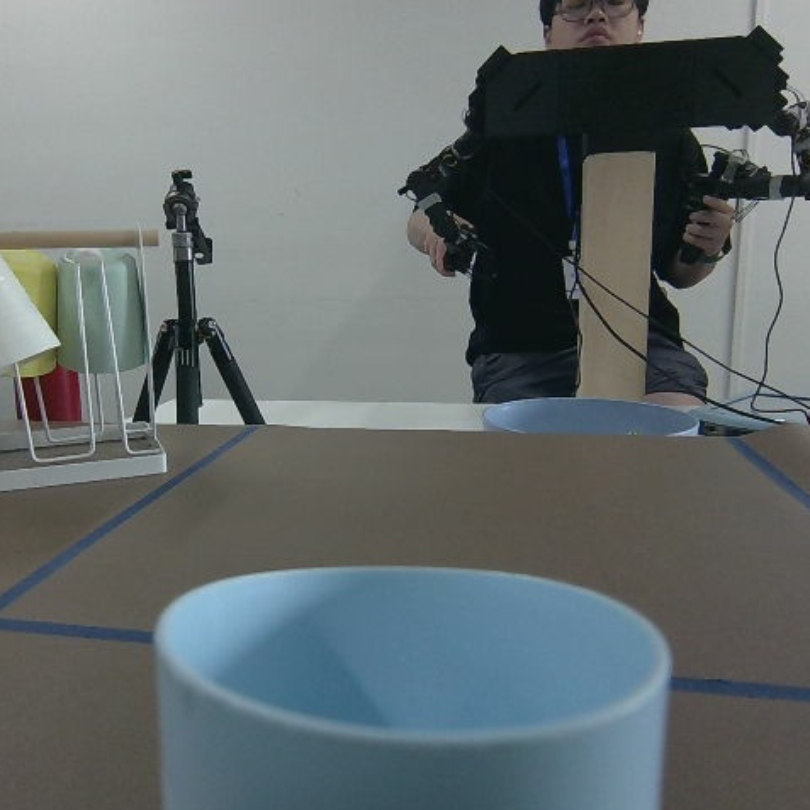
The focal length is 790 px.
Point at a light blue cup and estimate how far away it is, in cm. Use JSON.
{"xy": [376, 688], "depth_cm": 16.9}
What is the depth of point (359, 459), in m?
0.595
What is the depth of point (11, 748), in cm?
25.4
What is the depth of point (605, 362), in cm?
120.5
